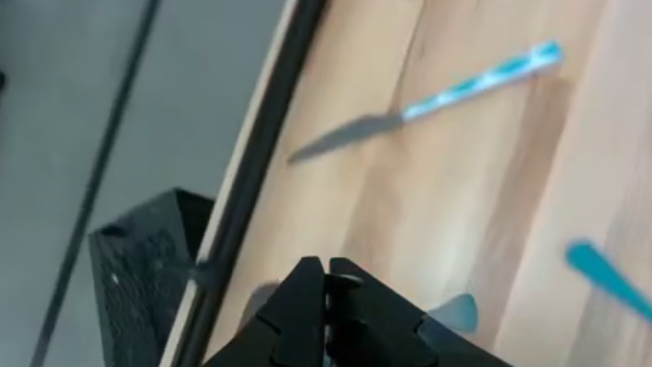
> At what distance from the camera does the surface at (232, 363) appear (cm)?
Looks like 6 centimeters.
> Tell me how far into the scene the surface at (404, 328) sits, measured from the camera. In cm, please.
It's roughly 7 centimeters from the lens.
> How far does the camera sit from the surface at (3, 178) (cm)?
It's about 206 centimeters away.
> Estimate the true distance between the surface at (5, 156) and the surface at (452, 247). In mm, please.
About 2384 millimeters apart.
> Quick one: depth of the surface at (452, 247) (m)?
It's roughly 0.36 meters from the lens.
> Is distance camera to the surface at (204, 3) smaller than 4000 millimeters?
Yes
